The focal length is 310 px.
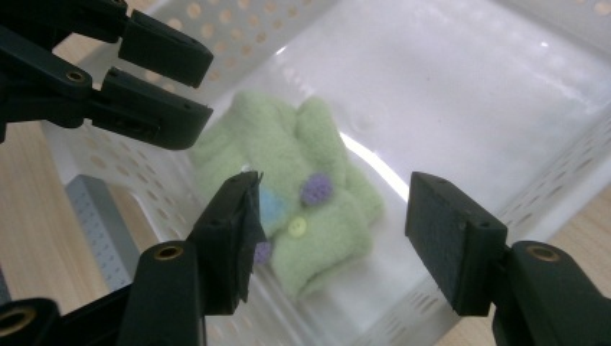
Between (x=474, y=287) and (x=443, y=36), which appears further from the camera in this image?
(x=443, y=36)

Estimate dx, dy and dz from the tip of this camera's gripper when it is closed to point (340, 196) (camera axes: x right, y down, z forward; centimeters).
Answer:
(0.9, 0.6, 4.7)

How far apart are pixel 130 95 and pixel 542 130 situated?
0.213 m

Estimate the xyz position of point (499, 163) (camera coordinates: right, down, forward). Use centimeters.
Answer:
(11.4, -0.5, 18.3)

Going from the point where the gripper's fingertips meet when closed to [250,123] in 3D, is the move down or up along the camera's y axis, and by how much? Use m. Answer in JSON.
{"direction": "up", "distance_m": 0.032}

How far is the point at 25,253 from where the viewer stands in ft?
0.790

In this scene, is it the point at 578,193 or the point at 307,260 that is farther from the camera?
the point at 307,260

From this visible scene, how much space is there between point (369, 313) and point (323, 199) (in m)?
0.071

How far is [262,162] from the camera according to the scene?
154 mm

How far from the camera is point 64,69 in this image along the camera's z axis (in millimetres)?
82

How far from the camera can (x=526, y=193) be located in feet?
0.521

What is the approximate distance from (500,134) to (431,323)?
14.3cm

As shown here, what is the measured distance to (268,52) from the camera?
24.6cm

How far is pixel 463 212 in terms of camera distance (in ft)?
0.241

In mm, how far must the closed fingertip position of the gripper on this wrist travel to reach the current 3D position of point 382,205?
74

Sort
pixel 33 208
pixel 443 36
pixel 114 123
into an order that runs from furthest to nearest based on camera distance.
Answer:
pixel 33 208
pixel 443 36
pixel 114 123

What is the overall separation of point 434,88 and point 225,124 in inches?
5.43

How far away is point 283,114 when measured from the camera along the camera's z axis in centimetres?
17.2

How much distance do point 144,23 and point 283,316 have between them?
0.166m

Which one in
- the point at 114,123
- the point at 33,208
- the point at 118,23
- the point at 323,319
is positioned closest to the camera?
the point at 114,123

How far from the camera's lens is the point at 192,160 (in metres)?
0.186

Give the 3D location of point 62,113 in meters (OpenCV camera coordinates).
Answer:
(-0.066, -0.016, 0.084)

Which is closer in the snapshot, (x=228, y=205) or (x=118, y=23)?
(x=228, y=205)

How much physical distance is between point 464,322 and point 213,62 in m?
0.224

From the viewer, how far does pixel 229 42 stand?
0.720 ft

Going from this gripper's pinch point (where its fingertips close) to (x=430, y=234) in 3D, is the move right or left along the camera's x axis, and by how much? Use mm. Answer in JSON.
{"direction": "right", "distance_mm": 26}

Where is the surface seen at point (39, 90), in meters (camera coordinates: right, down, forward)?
(-0.068, -0.021, 0.080)
